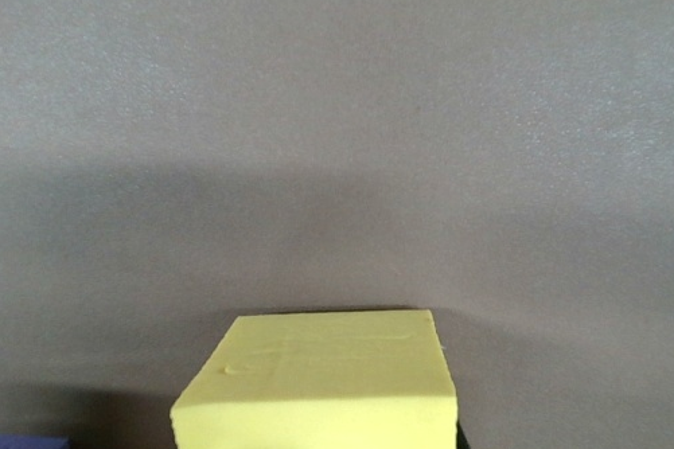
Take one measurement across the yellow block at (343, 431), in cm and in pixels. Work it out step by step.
True size ≈ 5.9 cm
Edge pixels: (175, 431), (455, 431)
Size in pixels = 455 - 175 = 280 px
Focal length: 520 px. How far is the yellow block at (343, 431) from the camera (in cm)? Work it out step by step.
Distance from the camera = focal length × true size / size in pixels = 520 × 5.9 / 280 = 11.0 cm
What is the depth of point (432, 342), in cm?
13.8
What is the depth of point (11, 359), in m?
0.187
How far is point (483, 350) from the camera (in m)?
0.176
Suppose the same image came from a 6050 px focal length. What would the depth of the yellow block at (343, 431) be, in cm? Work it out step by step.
Distance from the camera = focal length × true size / size in pixels = 6050 × 5.9 / 280 = 127.5 cm
